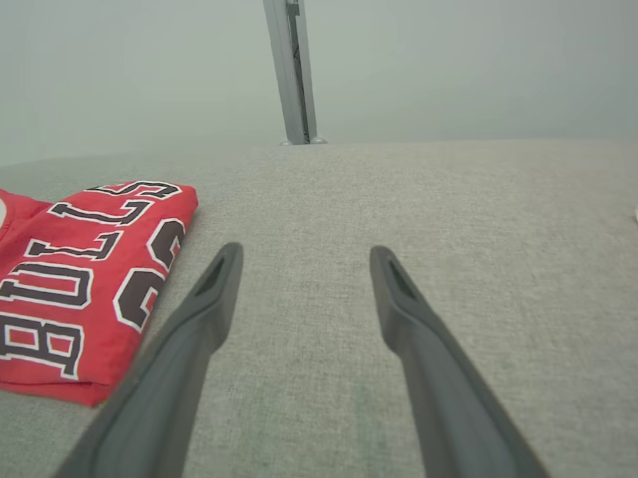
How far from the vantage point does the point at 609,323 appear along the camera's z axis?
167 millimetres

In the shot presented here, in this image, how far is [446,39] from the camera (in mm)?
551

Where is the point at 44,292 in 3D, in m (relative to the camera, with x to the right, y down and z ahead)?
(-0.158, 0.031, 0.180)

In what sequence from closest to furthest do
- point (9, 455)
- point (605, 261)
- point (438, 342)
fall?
point (438, 342), point (9, 455), point (605, 261)

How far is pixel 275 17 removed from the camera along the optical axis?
0.564 meters

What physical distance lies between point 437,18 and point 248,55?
1.112 ft

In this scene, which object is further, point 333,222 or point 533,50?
point 533,50

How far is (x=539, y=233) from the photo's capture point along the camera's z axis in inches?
8.74

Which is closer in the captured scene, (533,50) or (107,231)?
(107,231)

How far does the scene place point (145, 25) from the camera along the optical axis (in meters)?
0.600

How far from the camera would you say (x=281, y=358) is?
170mm

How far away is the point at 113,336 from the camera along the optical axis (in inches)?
6.67

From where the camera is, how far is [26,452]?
5.68 inches

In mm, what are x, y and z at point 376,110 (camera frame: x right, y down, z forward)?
(115, -257, 650)

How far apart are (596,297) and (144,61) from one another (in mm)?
798

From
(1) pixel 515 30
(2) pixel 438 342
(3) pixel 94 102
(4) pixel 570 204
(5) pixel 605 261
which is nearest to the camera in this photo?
(2) pixel 438 342

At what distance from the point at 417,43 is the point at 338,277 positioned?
0.535 m

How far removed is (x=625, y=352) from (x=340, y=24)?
0.606 m

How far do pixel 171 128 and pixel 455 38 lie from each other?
60.8 cm

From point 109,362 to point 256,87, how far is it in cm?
60.7

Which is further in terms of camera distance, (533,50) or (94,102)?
(94,102)

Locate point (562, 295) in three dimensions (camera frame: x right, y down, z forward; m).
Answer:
(0.136, 0.032, 0.182)

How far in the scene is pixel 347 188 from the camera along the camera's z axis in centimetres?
29.0
